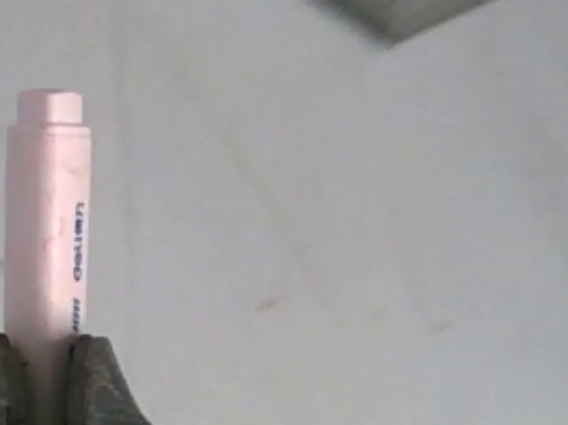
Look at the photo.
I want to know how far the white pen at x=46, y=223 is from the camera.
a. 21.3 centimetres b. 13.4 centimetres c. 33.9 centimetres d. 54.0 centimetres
b. 13.4 centimetres
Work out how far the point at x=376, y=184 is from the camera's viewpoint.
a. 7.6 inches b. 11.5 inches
b. 11.5 inches
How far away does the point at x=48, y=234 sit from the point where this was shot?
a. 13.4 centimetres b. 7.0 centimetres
a. 13.4 centimetres
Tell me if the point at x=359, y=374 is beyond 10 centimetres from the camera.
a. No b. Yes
b. Yes
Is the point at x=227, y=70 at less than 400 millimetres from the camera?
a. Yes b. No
a. Yes
